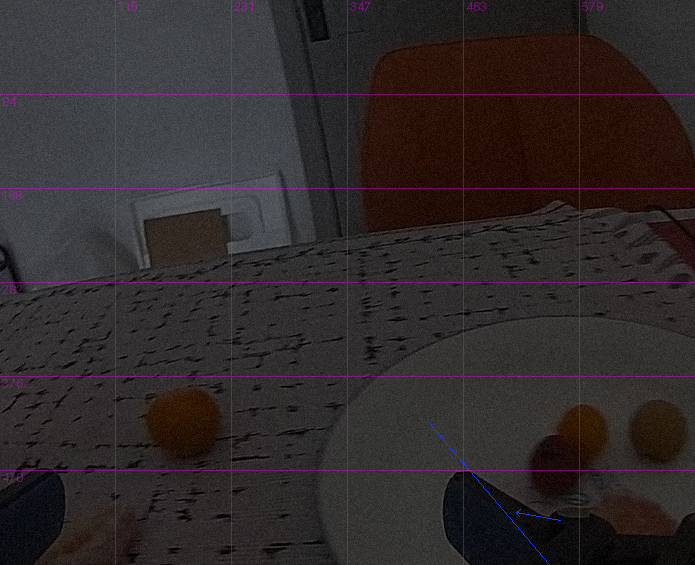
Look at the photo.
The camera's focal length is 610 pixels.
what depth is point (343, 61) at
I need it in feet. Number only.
5.3
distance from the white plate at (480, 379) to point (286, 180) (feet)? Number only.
5.0
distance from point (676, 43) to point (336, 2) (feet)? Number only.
2.9
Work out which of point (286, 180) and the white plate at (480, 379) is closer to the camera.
white plate at (480, 379)
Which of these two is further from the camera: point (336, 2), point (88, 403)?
point (336, 2)
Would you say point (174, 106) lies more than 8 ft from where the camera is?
No
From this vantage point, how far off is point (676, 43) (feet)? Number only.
3.7
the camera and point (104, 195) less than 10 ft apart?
Yes
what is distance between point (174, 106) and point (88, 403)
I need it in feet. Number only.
4.8
